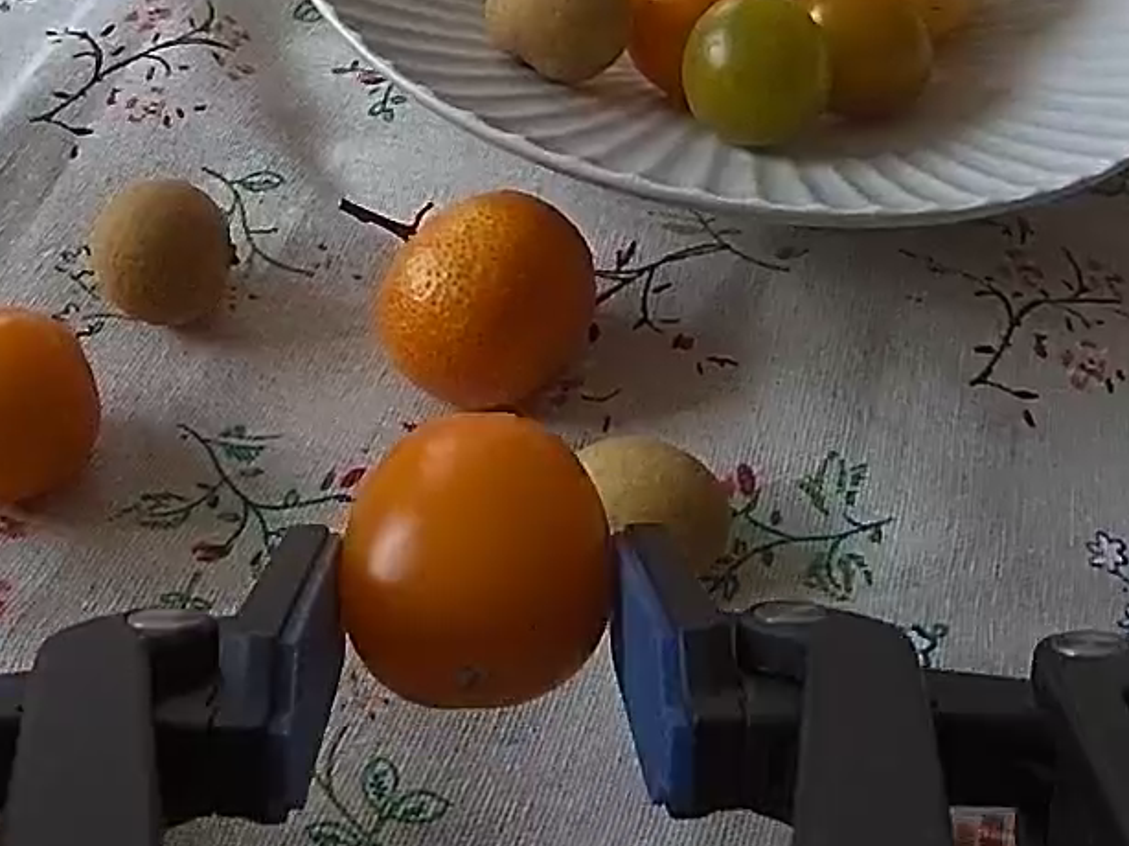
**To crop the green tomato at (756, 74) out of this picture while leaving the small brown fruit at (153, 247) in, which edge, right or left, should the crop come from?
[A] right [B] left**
A

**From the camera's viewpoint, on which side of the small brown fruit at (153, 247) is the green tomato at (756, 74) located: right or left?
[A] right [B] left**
A

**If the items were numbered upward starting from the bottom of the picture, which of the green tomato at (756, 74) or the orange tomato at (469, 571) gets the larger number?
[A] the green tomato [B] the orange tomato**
A

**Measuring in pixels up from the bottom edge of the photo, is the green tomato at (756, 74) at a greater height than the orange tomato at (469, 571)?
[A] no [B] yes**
B

